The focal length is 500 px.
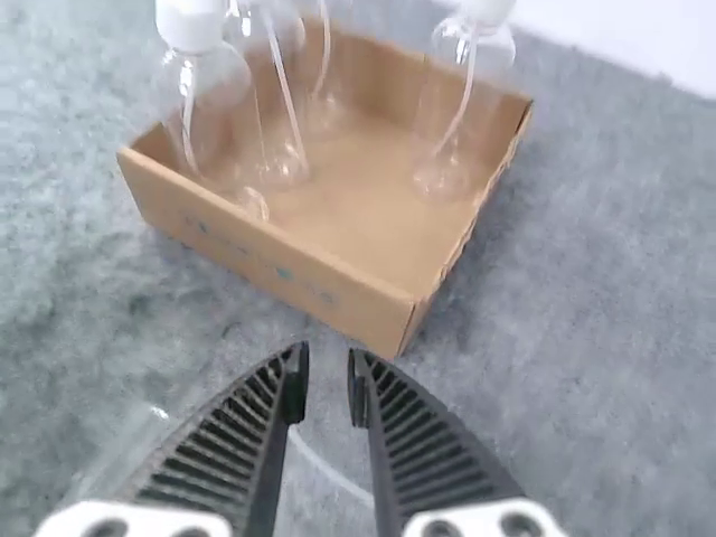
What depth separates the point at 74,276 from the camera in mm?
288

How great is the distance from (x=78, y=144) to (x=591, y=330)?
36.9 cm

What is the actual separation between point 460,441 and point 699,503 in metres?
0.21

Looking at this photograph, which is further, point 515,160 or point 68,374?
point 515,160

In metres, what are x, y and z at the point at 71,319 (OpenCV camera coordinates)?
(-0.159, 0.027, 0.271)

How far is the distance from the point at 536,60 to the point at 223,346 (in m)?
0.36

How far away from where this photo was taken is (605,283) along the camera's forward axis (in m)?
0.31

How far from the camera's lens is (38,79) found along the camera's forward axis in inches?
16.24

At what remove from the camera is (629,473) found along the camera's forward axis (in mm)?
247

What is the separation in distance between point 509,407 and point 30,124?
0.39 m

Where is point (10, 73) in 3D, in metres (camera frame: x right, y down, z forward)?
(-0.297, -0.163, 0.416)

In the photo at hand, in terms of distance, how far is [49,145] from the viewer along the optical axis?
36.2cm

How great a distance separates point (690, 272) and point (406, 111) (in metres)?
0.22

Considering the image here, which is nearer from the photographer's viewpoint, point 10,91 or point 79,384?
point 79,384

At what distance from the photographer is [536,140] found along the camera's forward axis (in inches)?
15.24

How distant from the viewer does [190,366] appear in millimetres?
262

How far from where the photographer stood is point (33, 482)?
22.3 cm

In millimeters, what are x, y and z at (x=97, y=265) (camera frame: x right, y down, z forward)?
(-158, -2, 295)

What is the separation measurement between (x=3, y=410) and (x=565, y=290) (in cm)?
31.0

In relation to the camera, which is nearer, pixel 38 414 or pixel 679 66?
pixel 38 414

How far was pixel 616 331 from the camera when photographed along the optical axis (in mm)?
297
